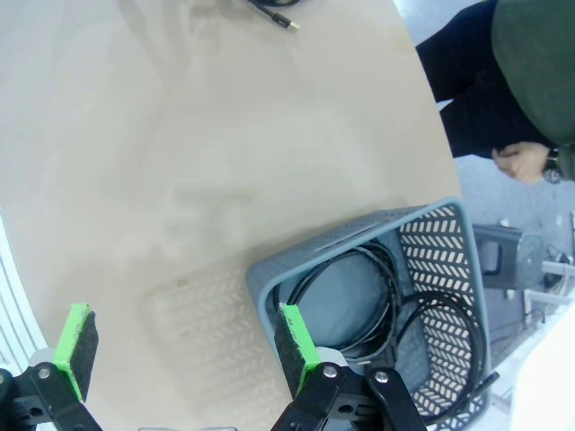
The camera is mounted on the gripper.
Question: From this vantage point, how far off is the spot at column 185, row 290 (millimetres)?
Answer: 340 millimetres

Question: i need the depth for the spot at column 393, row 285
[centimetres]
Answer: 38.6 centimetres

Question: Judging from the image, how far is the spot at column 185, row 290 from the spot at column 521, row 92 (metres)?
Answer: 0.578 metres

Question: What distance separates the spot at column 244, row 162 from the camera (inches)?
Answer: 13.7 inches

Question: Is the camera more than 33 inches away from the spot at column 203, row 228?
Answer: nope

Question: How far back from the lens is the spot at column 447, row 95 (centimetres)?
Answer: 63.0 centimetres

